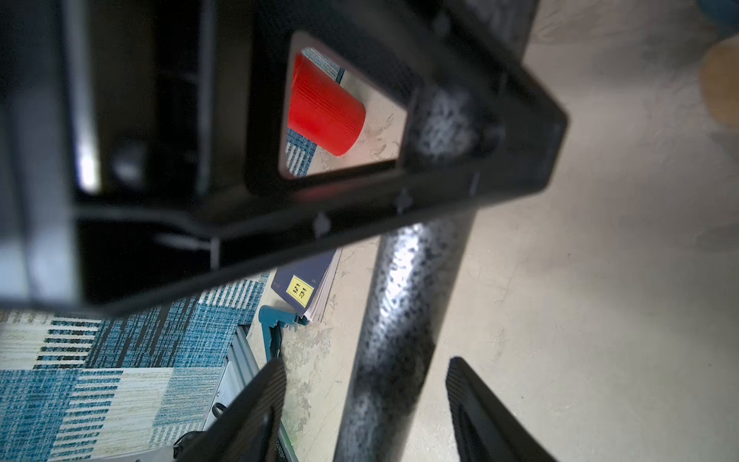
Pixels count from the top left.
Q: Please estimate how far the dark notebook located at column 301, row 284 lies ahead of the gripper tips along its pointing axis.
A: 29.4 cm
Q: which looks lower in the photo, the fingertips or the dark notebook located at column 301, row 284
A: the fingertips
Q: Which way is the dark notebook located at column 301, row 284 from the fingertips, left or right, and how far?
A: left 11.2 cm
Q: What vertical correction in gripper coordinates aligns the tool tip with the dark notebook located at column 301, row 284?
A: down 19.0 cm
